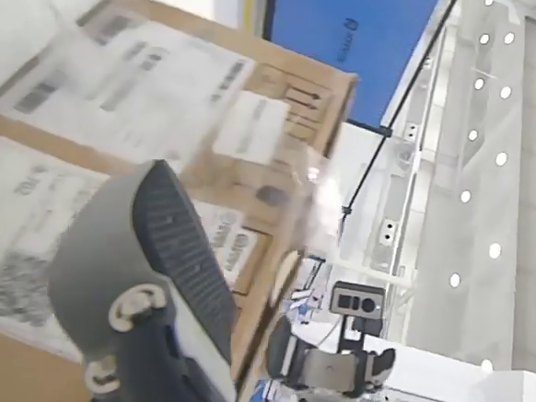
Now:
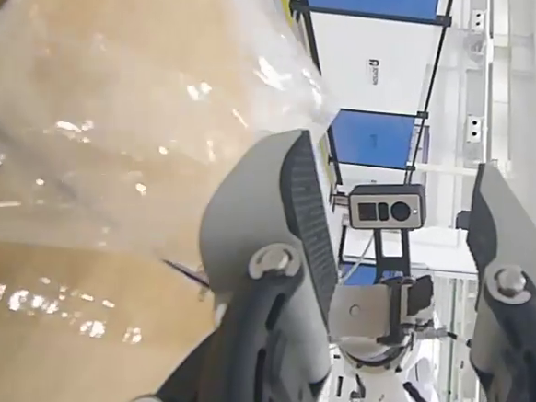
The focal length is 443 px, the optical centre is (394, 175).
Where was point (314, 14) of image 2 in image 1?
hidden
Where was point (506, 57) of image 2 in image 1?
[430, 171]
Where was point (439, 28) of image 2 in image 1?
[380, 137]
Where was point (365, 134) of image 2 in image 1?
hidden
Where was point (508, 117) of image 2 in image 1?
[426, 227]
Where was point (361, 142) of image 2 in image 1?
hidden
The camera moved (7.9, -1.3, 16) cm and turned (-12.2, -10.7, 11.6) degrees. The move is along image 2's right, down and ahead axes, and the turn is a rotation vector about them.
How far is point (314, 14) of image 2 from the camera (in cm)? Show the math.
In image 1: hidden, so can't triangulate
Estimated depth ≈ 347.2 cm
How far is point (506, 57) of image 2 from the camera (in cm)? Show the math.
In image 1: (430, 171)
Lens distortion: small
Corrected for the turn = (430, 171) rotated by (12.2, 10.7, -11.6) degrees = (506, 57)
Shift in x = 506 - 506 = 0 px, too small to triangulate
Estimated depth ≈ 636.3 cm
